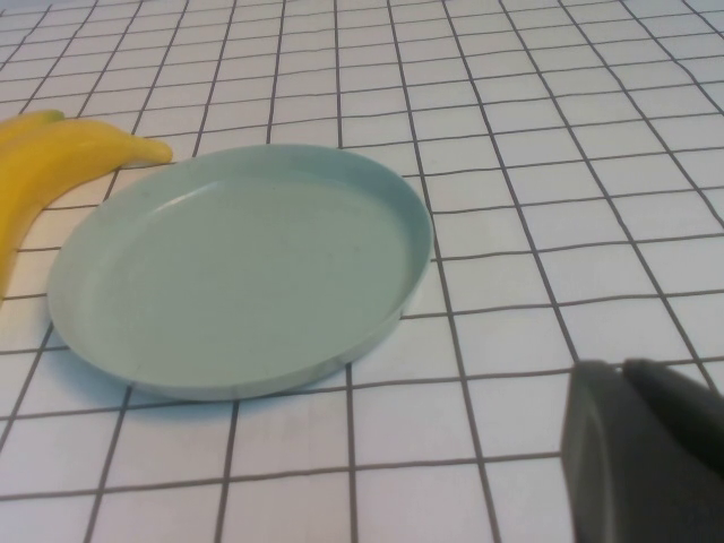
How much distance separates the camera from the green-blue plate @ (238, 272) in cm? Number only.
35.8
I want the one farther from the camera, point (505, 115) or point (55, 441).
point (505, 115)
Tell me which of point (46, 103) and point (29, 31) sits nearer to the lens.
point (46, 103)
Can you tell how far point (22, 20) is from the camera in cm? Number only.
67.5
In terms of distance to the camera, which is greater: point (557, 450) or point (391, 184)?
point (391, 184)
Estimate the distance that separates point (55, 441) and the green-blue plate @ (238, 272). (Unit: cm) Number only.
11.8
